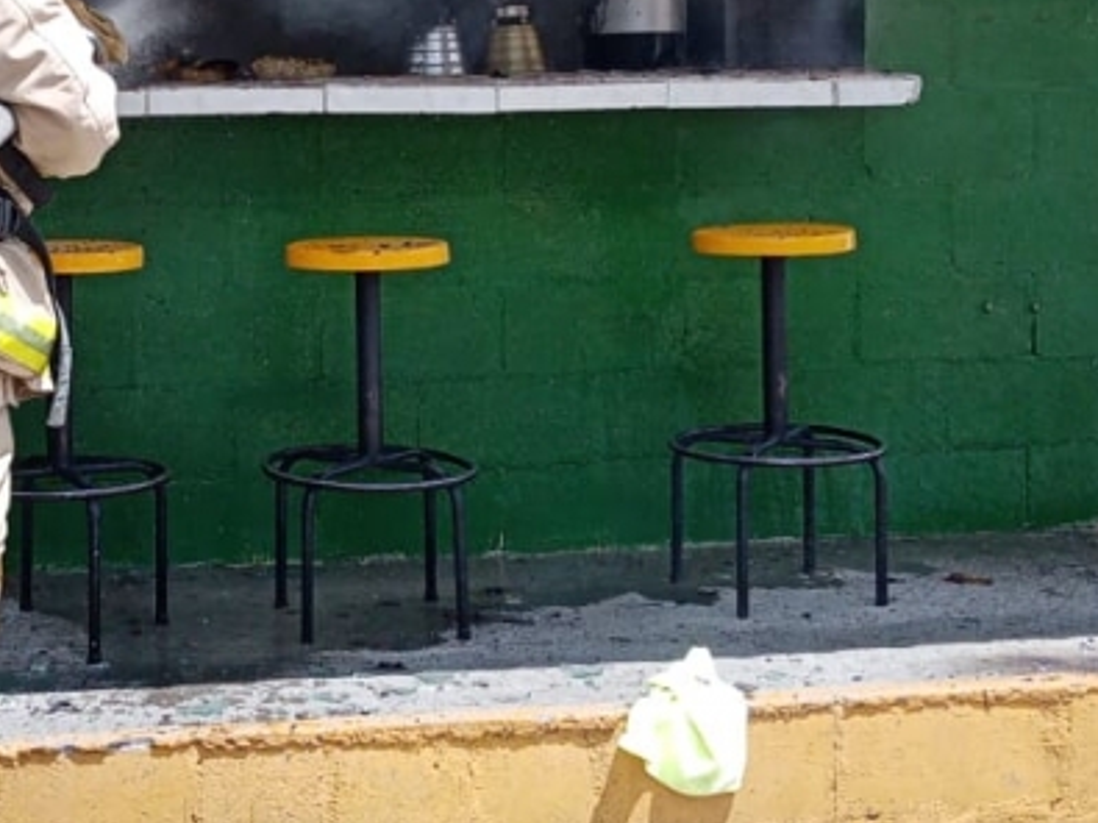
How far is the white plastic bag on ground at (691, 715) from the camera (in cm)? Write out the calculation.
Edges: (694, 647), (694, 800)
Physical size ≈ 33.5 cm
Size in pixels = 800 - 647 = 153 px
Focal length ≈ 2250 px
Depth = focal length × physical size / size in pixels = 2250 × 33.5 / 153 = 492.6 cm
